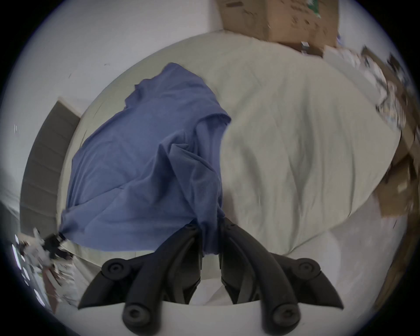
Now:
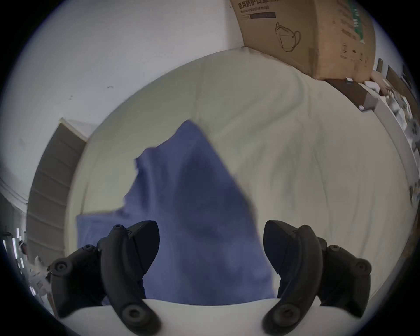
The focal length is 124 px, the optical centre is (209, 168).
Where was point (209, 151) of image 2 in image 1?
[181, 68]
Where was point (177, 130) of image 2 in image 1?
[163, 68]
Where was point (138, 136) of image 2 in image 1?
[135, 81]
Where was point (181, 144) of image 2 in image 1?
[165, 71]
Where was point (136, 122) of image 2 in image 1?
[132, 77]
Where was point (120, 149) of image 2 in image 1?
[120, 93]
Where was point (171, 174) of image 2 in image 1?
[158, 81]
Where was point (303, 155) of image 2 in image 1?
[235, 59]
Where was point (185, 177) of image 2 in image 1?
[166, 79]
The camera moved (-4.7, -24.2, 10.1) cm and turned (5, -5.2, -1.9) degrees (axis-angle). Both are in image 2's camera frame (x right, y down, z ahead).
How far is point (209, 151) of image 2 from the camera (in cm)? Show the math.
In image 1: (181, 68)
Lens distortion: too large to triangulate
Depth by eye ≈ 21.4 cm
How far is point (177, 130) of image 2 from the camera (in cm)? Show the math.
In image 1: (163, 68)
Lens distortion: too large to triangulate
Depth by eye ≈ 27.2 cm
